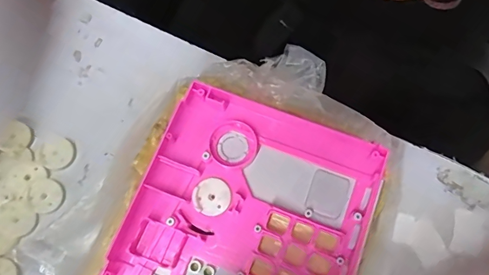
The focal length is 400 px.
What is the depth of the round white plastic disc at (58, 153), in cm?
28.2
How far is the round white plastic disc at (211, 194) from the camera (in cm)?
24.6
